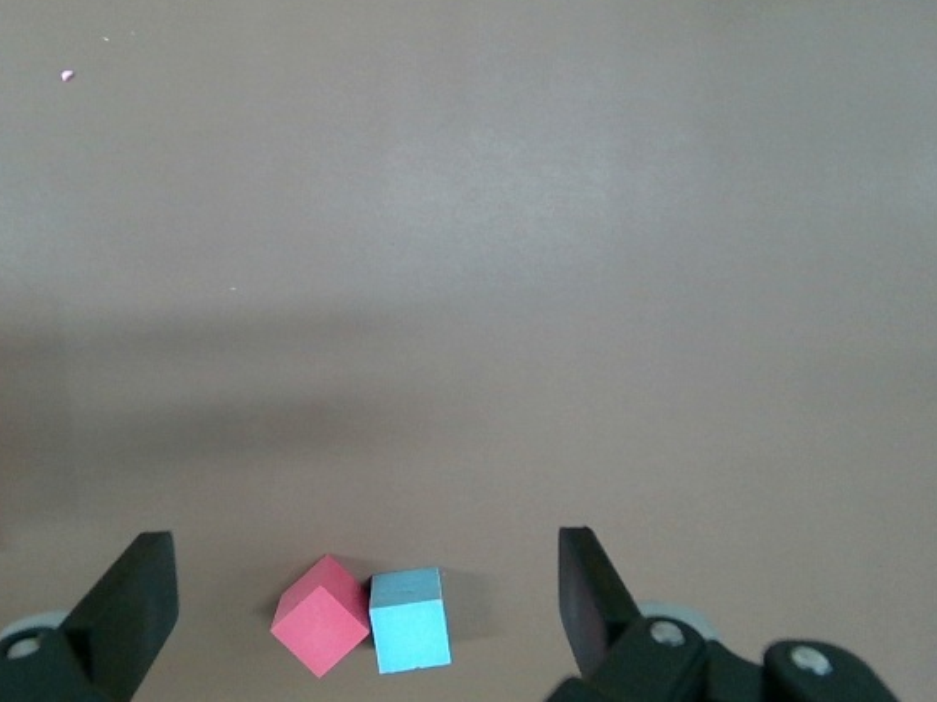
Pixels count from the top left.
[request] I'm curious how wide the blue block at (410,625) is.
[reply] Roughly 2.5 in
[request] Say the depth of the blue block at (410,625).
[reply] Roughly 21.5 in
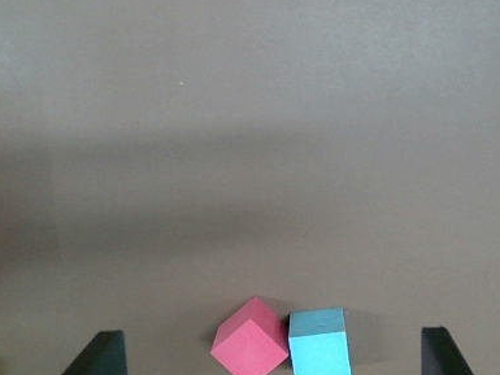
[request] I'm curious how wide the pink block at (251,341) is.
[reply] Roughly 3.0 in
[request] Say the depth of the blue block at (318,341).
[reply] Roughly 21.0 in
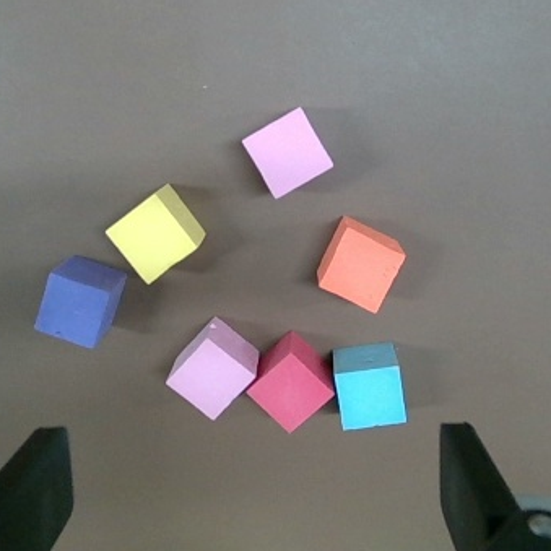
[request] I'm curious how wide the orange block at (361,262) is.
[reply] Roughly 2.6 in
[request] Say the depth of the small blue foam cube at (368,376).
[reply] Roughly 23.3 in
